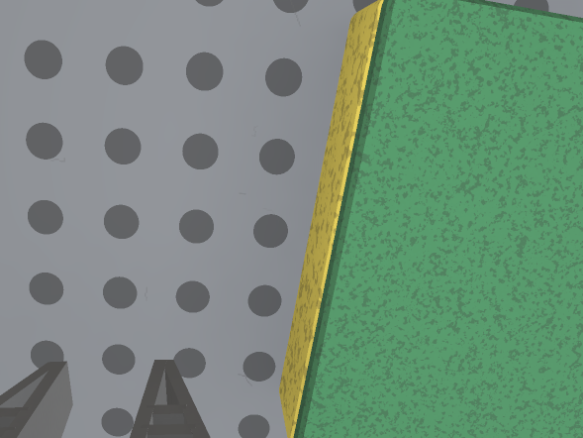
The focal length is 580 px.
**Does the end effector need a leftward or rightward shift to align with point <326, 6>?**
Right.

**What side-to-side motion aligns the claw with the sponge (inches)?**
3.0 inches right.

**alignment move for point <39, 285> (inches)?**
0.9 inches left; 0.5 inches up.

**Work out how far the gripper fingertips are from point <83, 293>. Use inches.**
1.1 inches.

